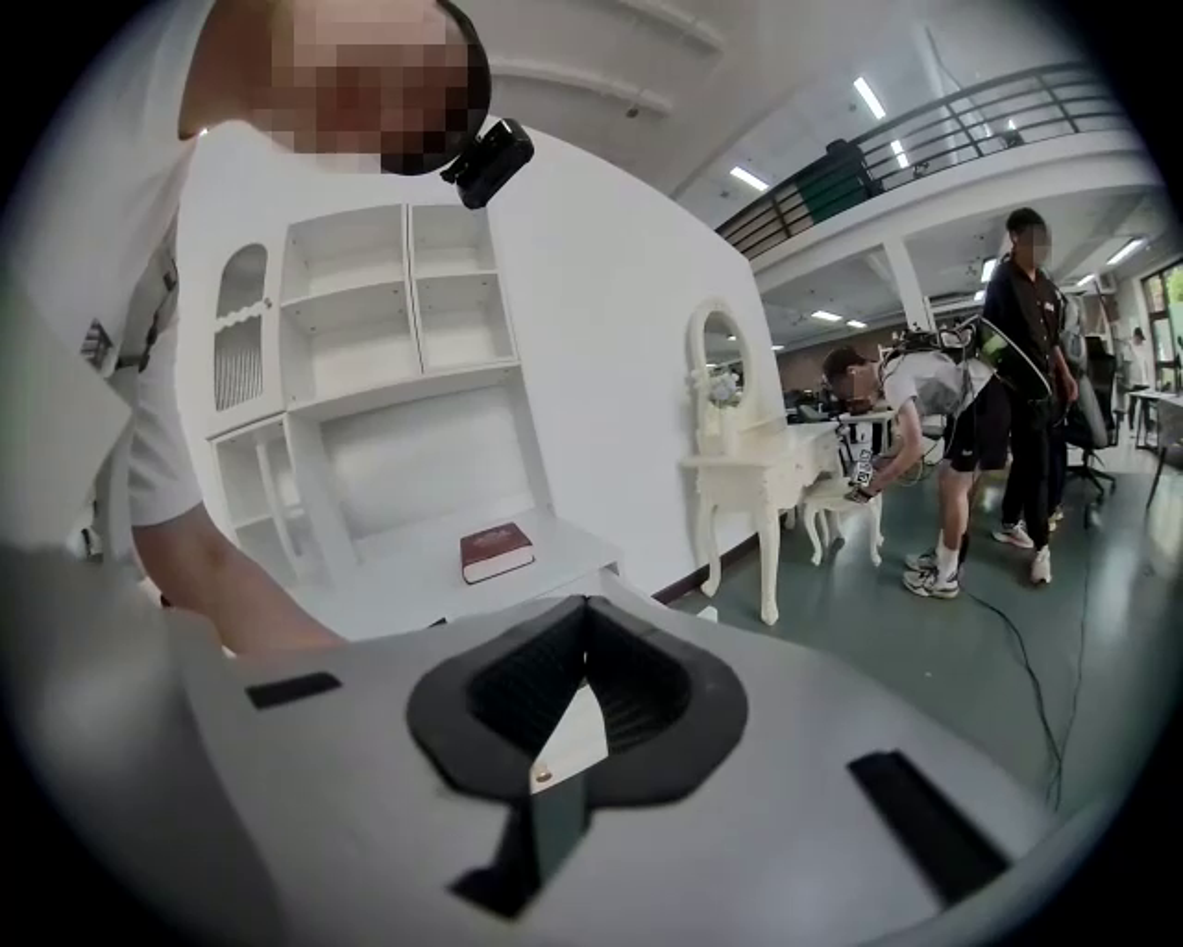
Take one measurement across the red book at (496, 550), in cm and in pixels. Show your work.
Physical size ≈ 15.6 cm
Opposite edges: (462, 562), (529, 540)
Size in pixels = √((529 − 462)² + (562 − 540)²) = 71 px
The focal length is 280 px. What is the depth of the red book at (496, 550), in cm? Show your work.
Depth = focal length × physical size ÷ size in pixels = 280 × 15.6 ÷ 71 = 61.5 cm
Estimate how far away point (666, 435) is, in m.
1.356
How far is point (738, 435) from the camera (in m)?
1.277
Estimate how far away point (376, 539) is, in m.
0.817
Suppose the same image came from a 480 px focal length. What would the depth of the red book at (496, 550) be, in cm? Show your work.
Depth = focal length × physical size ÷ size in pixels = 480 × 15.6 ÷ 71 = 105.5 cm
